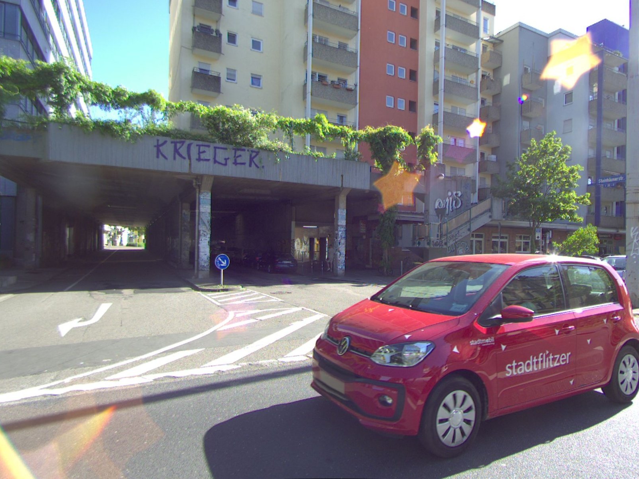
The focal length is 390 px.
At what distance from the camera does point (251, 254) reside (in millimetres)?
30670

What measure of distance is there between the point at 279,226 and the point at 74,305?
21.4 m

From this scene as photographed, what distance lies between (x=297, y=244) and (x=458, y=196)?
20413mm

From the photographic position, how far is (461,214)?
2326 cm

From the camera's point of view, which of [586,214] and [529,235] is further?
[586,214]

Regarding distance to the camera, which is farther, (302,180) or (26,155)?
(302,180)

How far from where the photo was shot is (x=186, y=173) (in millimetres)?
19432

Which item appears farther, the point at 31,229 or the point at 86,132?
the point at 31,229

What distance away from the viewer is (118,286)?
15.8m

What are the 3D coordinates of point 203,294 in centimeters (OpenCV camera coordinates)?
(-387, 177, 1338)

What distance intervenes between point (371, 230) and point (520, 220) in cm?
1339

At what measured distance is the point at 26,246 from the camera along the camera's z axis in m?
22.8

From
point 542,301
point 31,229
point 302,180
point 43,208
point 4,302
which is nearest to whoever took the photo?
point 542,301

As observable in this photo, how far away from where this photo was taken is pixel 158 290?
574 inches

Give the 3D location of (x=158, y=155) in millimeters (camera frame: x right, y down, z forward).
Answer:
(-7110, -3601, 17763)

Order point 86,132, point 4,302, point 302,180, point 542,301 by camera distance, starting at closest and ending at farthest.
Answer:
1. point 542,301
2. point 4,302
3. point 86,132
4. point 302,180

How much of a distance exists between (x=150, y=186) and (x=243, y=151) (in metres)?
8.83

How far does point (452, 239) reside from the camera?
81.3 feet

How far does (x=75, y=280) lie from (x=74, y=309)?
9.40 meters

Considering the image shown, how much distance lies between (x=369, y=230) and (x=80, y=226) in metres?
36.6

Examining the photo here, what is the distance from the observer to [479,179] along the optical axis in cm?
4188

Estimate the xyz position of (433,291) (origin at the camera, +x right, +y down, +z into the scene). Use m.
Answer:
(1.36, 0.59, 4.62)

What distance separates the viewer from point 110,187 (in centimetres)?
2621
